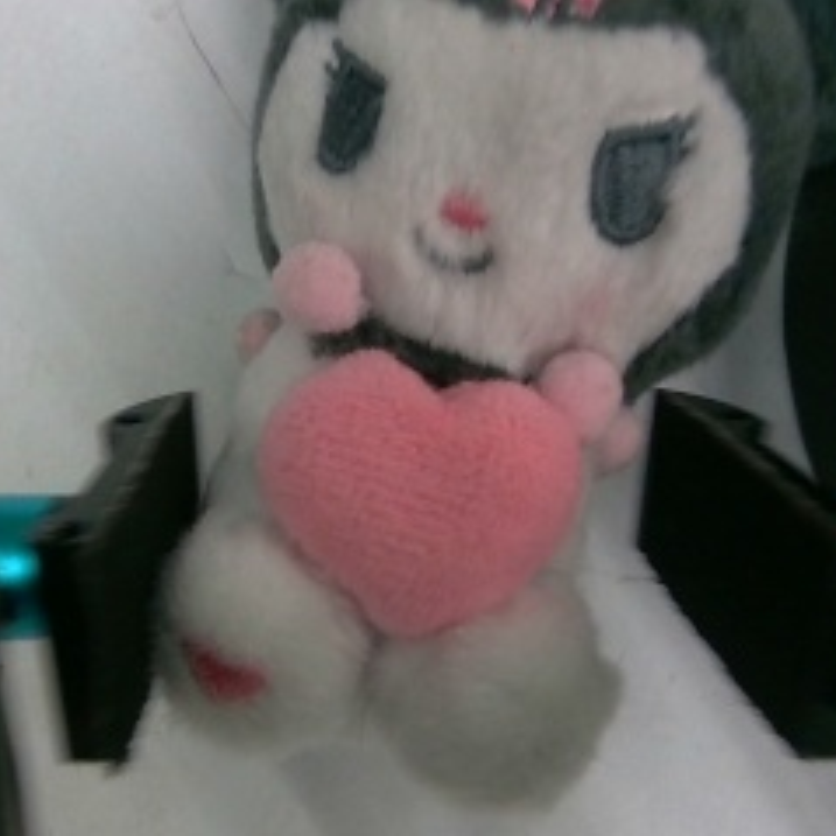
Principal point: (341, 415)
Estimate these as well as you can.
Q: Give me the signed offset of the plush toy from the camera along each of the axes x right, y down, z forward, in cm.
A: (1.7, -2.4, 6.9)
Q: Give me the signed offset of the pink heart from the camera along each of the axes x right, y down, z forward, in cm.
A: (0.7, 0.5, 6.6)
